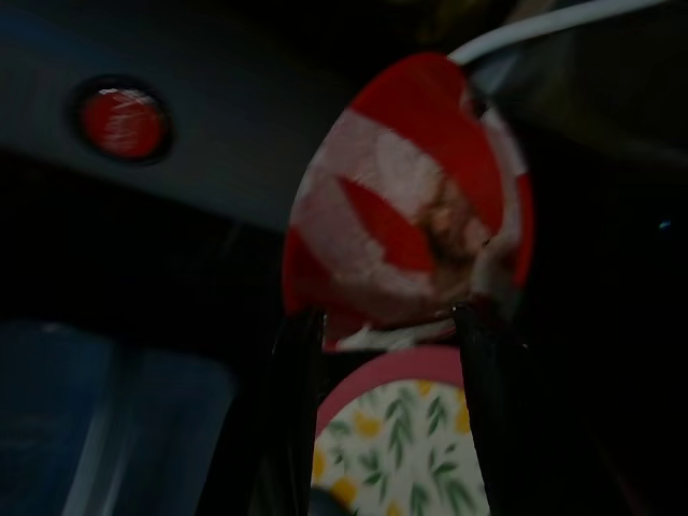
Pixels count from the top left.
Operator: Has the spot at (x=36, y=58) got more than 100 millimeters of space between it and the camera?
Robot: Yes
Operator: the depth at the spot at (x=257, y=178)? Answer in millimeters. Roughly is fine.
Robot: 247
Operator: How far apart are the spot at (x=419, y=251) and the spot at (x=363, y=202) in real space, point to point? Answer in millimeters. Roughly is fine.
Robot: 40
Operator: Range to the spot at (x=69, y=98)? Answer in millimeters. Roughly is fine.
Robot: 199
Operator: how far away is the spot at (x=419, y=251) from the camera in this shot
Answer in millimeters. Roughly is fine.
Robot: 222
